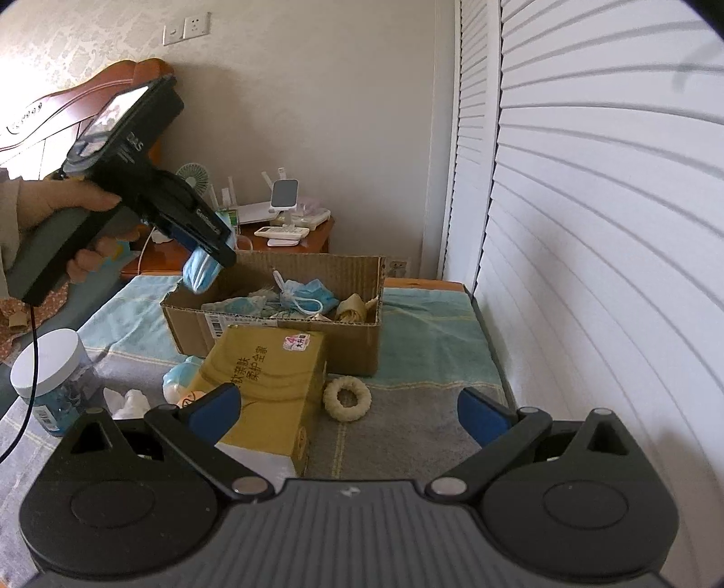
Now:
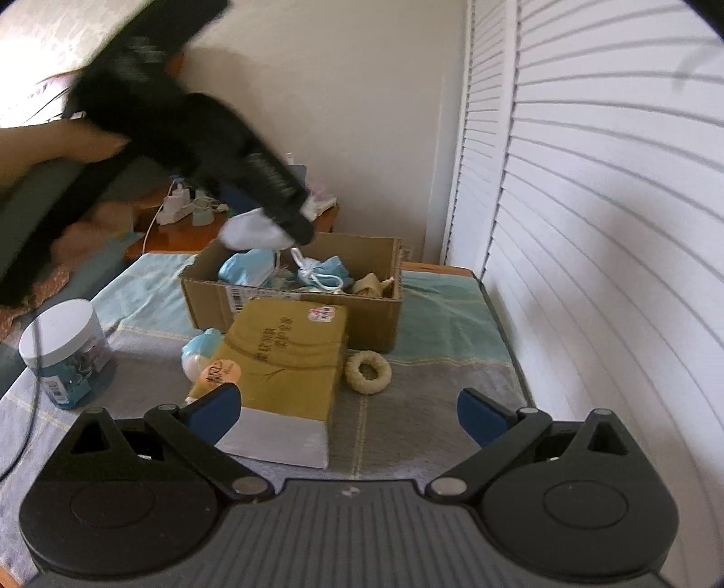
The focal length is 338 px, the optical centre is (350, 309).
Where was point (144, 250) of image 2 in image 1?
[138, 269]
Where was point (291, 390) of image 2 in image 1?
[259, 424]
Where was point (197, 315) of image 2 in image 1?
[181, 341]
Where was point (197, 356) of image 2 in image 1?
[176, 385]
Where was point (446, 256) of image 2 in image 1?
[444, 266]
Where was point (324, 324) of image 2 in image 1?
[298, 352]
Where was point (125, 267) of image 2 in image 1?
[117, 290]
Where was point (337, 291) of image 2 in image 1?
[317, 315]
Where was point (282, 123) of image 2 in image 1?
[273, 138]
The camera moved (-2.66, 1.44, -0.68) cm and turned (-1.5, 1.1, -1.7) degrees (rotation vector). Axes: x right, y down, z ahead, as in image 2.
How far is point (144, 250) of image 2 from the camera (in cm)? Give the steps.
Match in image 1: (138, 269)
Lens distortion: too large to triangulate
Estimated depth: about 68.3 cm
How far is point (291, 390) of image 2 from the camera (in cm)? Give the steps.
Match in image 1: (259, 424)
Lens distortion: too large to triangulate
Estimated depth: about 21.0 cm
